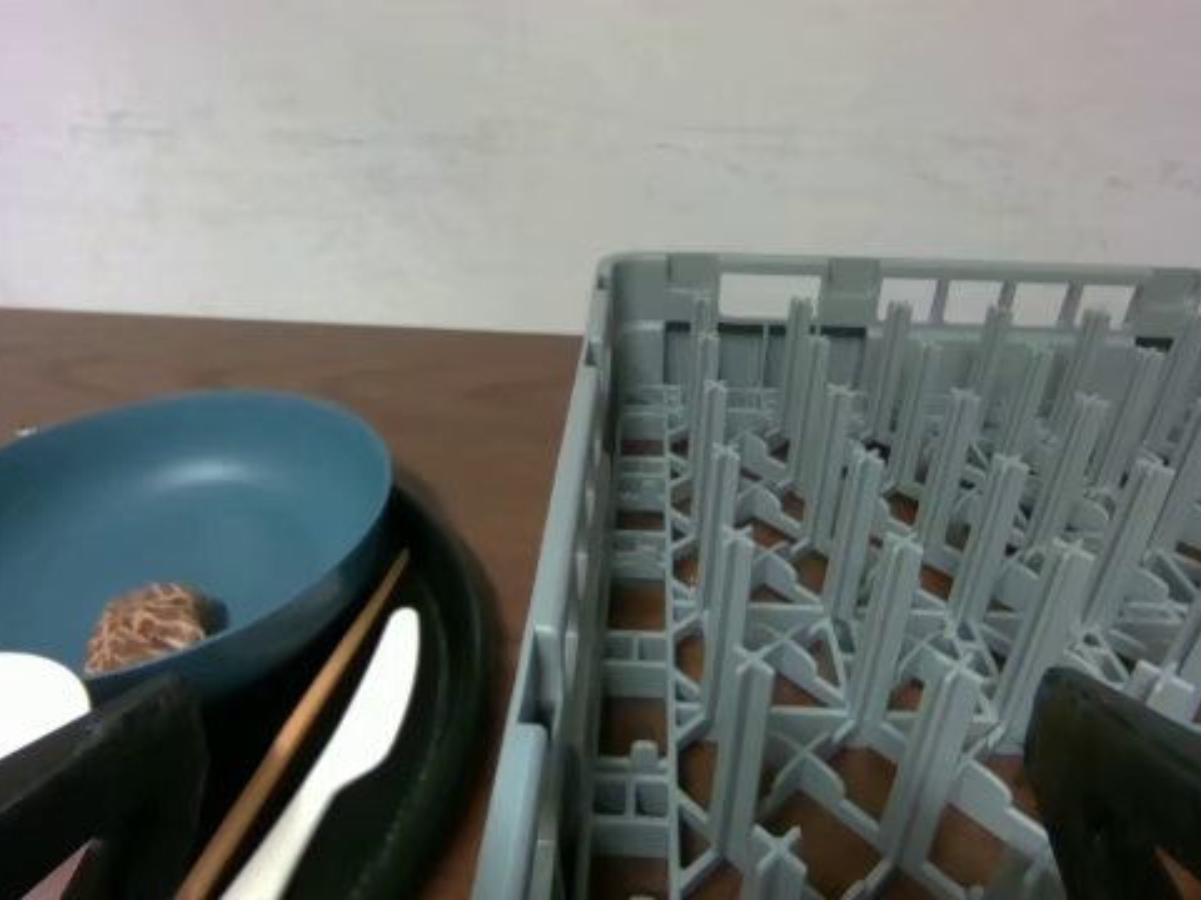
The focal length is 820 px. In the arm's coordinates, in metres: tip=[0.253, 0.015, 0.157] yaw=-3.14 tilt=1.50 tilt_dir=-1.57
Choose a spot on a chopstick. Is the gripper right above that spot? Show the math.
Chopstick: pixel (248, 803)
Spot straight below the gripper: below the image
Gap right in the image: about -0.123 m
Gap up in the image: about 0.108 m
Image right, in the arm's axes = (cos(yaw), sin(yaw)) = (cos(-3.14), sin(-3.14)) = (-1.000, -0.002)
Image up, in the arm's axes = (-sin(yaw), cos(yaw)) = (0.002, -1.000)
Move = gap right * image right + gap up * image up = -0.123 * (-1.000, -0.002) + 0.108 * (0.002, -1.000) = (0.123, -0.108) m
New position = tip + move = (0.253, 0.015) + (0.123, -0.108) = (0.376, -0.093) m
Length of the move = sqrt(0.123^2 + (-0.108)^2) = 0.164 m
Lined up (within 0.02 m)? 0.164 >= 0.02, so no
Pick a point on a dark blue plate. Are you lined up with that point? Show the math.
Dark blue plate: pixel (213, 491)
Spot straight below the gripper: below the image
Gap right in the image: about -0.207 m
Gap up in the image: about 0.280 m
Image right, in the arm's axes = (cos(yaw), sin(yaw)) = (cos(-3.14), sin(-3.14)) = (-1.000, -0.002)
Image up, in the arm's axes = (-sin(yaw), cos(yaw)) = (0.002, -1.000)
Move = gap right * image right + gap up * image up = -0.207 * (-1.000, -0.002) + 0.280 * (0.002, -1.000) = (0.208, -0.280) m
New position = tip + move = (0.253, 0.015) + (0.208, -0.280) = (0.461, -0.265) m
Length of the move = sqrt(0.208^2 + (-0.280)^2) = 0.349 m
Lined up (within 0.02 m)? 0.349 >= 0.02, so no
